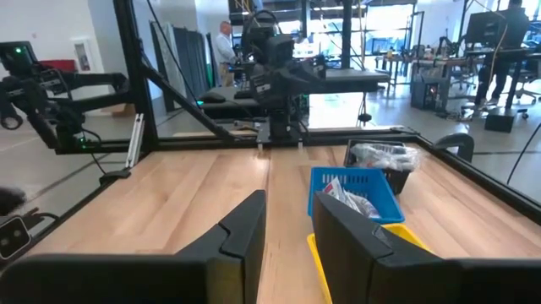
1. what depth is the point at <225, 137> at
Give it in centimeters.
Roughly 75 centimeters.
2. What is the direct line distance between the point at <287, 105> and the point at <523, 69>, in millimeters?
It comes to 4792 millimeters.
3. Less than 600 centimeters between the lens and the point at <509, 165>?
yes
